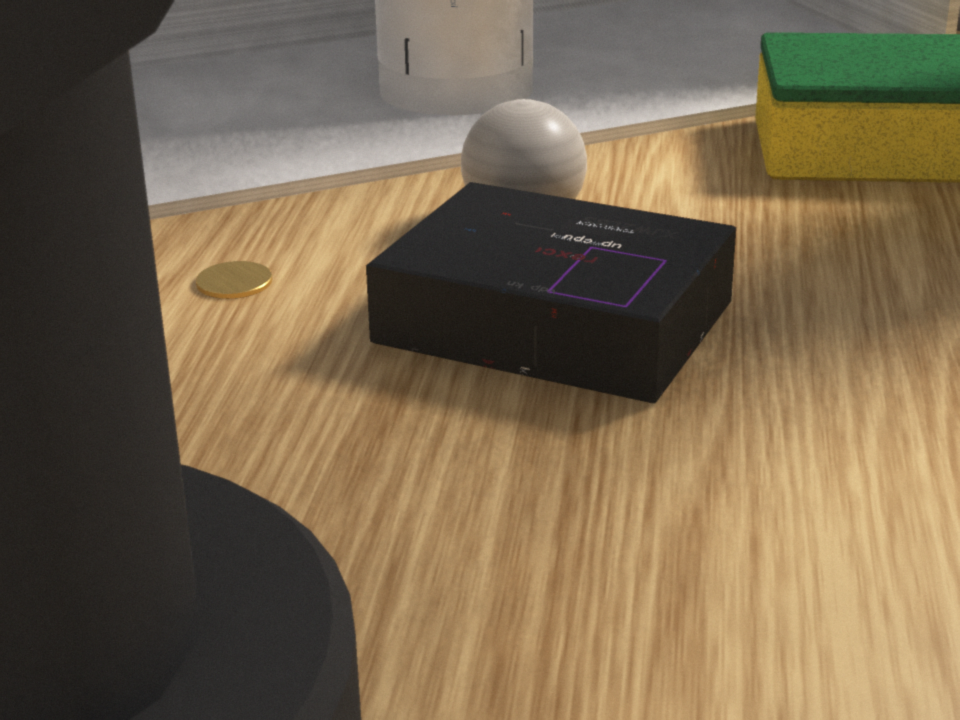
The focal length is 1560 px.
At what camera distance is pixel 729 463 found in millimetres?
401

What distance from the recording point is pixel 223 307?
1.588ft

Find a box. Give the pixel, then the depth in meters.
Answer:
[554, 289], 0.432 meters

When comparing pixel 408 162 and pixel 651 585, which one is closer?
pixel 651 585

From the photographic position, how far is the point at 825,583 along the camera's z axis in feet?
1.167

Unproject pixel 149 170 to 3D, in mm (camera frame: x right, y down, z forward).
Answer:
(-121, -69, 572)

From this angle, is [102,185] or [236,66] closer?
[102,185]

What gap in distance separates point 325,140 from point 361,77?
0.076m

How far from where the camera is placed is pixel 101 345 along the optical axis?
0.237m

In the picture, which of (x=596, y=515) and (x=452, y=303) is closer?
(x=596, y=515)

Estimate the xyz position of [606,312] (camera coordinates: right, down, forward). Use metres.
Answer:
(0.034, -0.013, 0.421)

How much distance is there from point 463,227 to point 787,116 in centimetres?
15.0

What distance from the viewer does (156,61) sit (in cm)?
68.0

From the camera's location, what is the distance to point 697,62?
0.674 metres

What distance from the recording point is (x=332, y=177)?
0.566 m

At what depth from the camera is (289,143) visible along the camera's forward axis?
1.949 ft

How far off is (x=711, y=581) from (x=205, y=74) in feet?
1.298

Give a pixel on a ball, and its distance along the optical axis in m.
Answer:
[525,150], 0.507 m

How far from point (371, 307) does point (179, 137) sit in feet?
0.601
